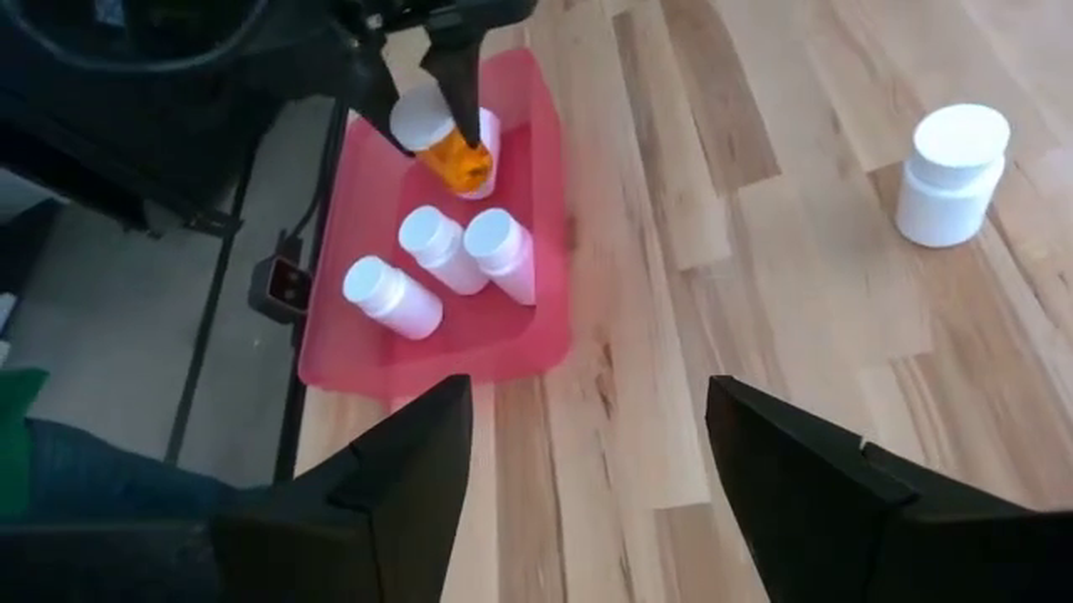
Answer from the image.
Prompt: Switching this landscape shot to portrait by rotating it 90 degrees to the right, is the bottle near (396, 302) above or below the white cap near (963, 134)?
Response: Above

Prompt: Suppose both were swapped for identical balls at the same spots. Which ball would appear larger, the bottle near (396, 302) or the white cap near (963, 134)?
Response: The white cap

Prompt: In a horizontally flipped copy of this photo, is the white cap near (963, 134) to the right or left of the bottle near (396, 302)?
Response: Left

